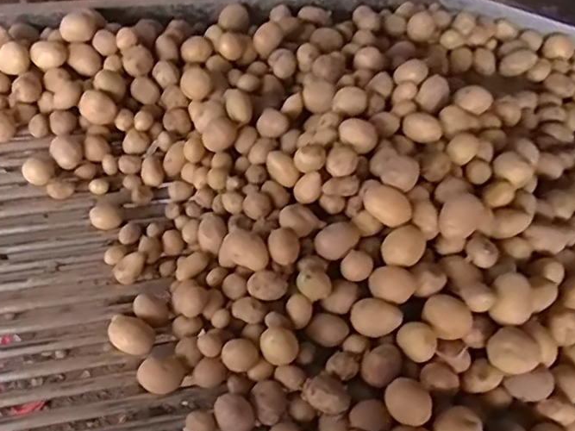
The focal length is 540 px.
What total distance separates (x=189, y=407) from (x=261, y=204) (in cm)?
26.6

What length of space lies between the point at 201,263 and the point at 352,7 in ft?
2.03

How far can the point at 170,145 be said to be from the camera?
31.04 inches

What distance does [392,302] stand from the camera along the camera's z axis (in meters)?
0.63

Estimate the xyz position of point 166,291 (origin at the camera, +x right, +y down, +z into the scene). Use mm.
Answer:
(-153, 97, 666)

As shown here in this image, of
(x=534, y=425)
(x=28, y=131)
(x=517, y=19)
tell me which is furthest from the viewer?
(x=517, y=19)

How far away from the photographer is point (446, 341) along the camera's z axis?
62.1 cm

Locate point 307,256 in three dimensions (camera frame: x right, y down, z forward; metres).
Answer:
(0.020, 0.052, 0.662)

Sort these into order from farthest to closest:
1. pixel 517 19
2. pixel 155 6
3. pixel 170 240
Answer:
pixel 517 19
pixel 155 6
pixel 170 240

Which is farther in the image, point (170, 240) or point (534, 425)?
point (170, 240)

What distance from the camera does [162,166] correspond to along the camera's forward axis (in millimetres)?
772

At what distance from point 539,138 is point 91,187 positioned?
68.3 cm

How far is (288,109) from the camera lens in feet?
2.59

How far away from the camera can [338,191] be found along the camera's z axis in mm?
684

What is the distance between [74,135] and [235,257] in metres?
0.35

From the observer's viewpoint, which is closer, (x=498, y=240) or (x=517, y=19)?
(x=498, y=240)

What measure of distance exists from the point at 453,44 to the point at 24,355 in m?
0.86

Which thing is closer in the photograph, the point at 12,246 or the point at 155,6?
the point at 12,246

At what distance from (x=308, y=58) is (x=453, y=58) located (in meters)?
0.30

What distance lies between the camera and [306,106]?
794mm

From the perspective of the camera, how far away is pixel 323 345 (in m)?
0.63

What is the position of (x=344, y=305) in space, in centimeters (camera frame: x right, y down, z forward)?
(6.2, 10.6, 63.6)

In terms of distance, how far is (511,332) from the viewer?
62.4cm
